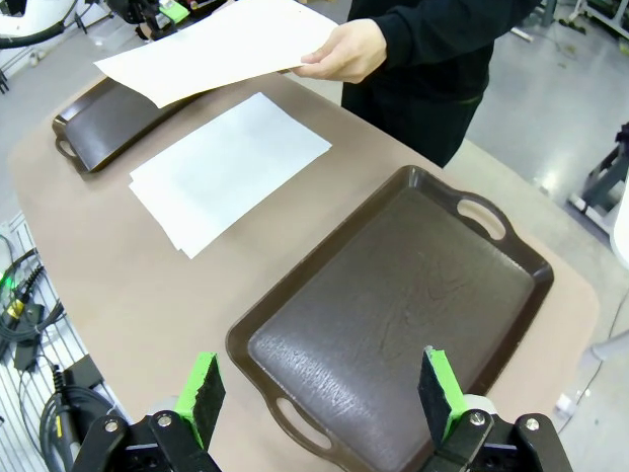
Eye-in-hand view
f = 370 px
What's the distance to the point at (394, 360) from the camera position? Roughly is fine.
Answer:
Approximately 0.40 metres.
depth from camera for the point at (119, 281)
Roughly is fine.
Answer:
Approximately 0.46 metres.
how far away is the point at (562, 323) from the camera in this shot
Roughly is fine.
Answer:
Approximately 0.40 metres.
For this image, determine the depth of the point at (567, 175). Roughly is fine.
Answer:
Approximately 1.47 metres.
